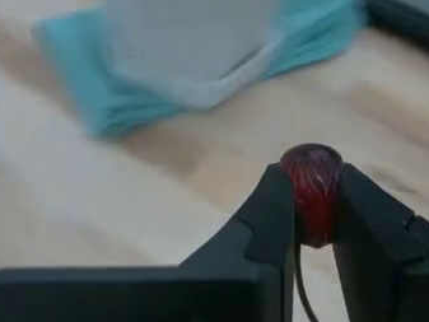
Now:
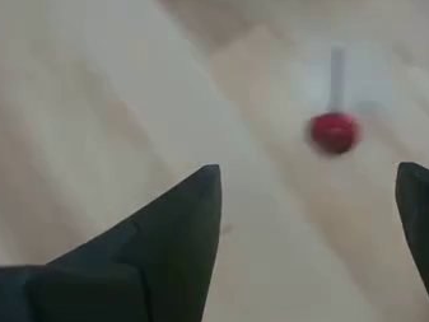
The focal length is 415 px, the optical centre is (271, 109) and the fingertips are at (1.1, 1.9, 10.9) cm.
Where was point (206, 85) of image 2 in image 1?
[192, 203]
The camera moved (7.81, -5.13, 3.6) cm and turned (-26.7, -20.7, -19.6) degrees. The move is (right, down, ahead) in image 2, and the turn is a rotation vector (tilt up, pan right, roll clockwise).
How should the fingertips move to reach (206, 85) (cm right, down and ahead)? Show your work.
Same point in image 1: (192, 203)
Lens distortion: small
Without the rotation = (192, 203) rotated by (26.7, 20.7, 19.6) degrees = (350, 2)
Parallax in x = 350 - 206 = 144 px
Pixels from centre = 350 - 271 = 79 px
Depth = (focal length × move right - pixels from centre × move ahead) / parallax = (415 × 7.81 - 79 × 3.6) / 144 = (3241.15 - 284.4) / 144 = 2956.75 / 144 = 20.5 cm
Right of the camera = (x - centre x) × depth / focal length = (206 - 271) × 20.5 / 415 = -3.2 cm
Down from the camera = (y - centre y) × depth / focal length = (85 - 109) × 20.5 / 415 = -1.2 cm
Offset = (right, down, depth) - fingertips = (-3.2, -1.2, 20.5) - (1.1, 1.9, 10.9) = (-4.3, -3.1, 9.6) cm
Would closing now pinch that exact spot? no
